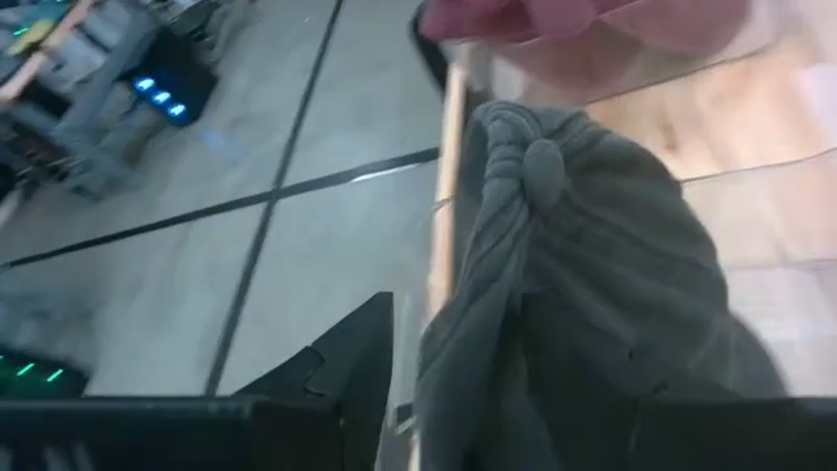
viewer distance to the twisted grey cloth at pixel (563, 262) (mm): 117
gripper lateral delta to the twisted grey cloth at pixel (563, 262) (mm): 29 right
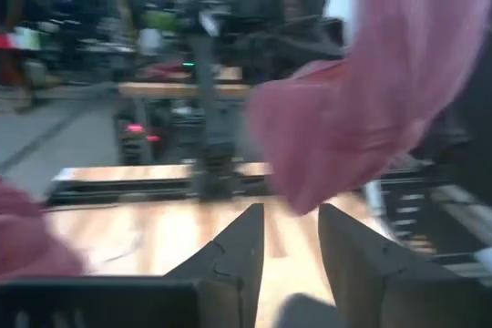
viewer distance to the maroon hat at pixel (374, 101) (mm): 121
gripper lateral delta to the maroon hat at pixel (374, 101) (mm): 34 right
